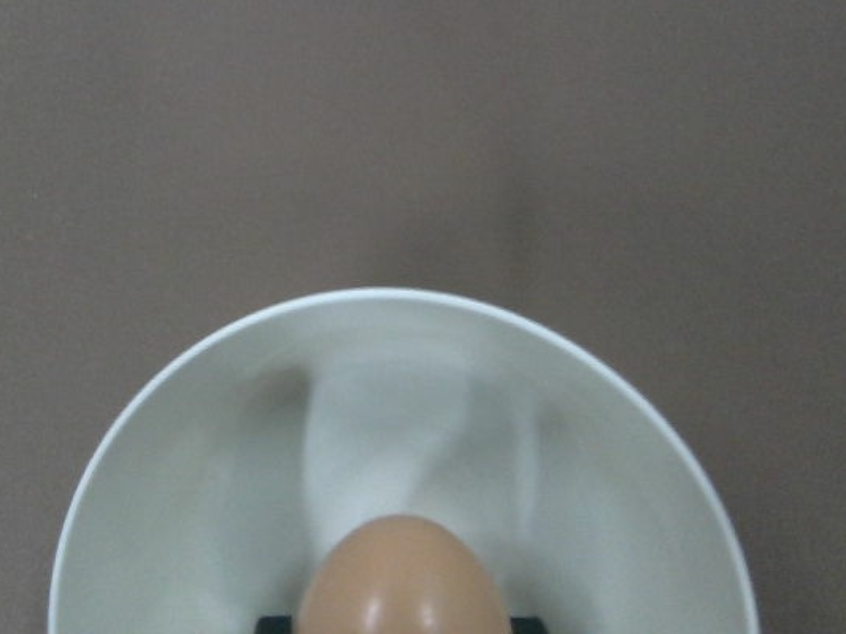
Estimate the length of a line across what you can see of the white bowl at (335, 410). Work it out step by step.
Real span ≈ 11.9 cm
Edge pixels: (91, 461), (696, 461)
Span in pixels = 696 - 91 = 605 px
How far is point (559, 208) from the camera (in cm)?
16.9
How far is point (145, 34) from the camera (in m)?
0.183
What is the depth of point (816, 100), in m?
0.163
